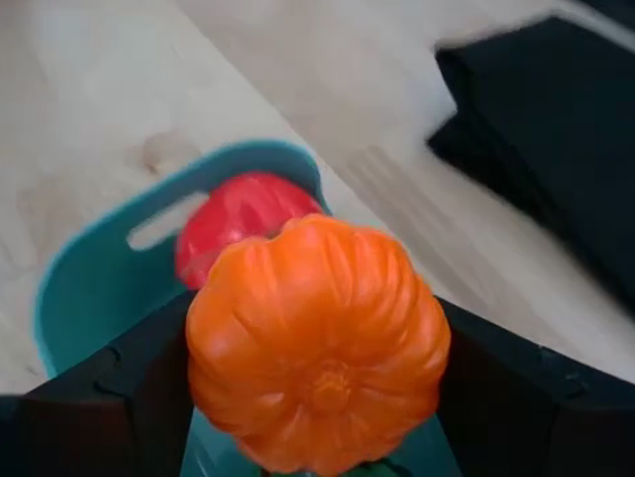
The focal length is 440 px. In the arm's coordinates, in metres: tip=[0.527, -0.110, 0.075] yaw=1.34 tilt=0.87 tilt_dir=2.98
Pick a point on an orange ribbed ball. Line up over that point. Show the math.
Orange ribbed ball: at (316, 339)
Where the gripper would land: (316, 315)
Error right in the picture ≈ -0.001 m
Error up in the picture ≈ -0.018 m
Picture right, in the arm's axes = (cos(yaw), sin(yaw)) = (cos(1.34), sin(1.34)) = (0.229, 0.973)
Picture up, in the arm's axes = (-sin(yaw), cos(yaw)) = (-0.973, 0.229)
Move = error right · picture right + error up · picture up = -0.001 · (0.229, 0.973) + (-0.018) · (-0.973, 0.229) = (0.017, -0.005) m
New position = tip + move = (0.527, -0.110) + (0.017, -0.005) = (0.544, -0.115) m
Length of the move = √(0.017² + (-0.005)²) = 0.018 m
Lined up to begin with (within 0.02 m)? 0.018 < 0.02, so yes
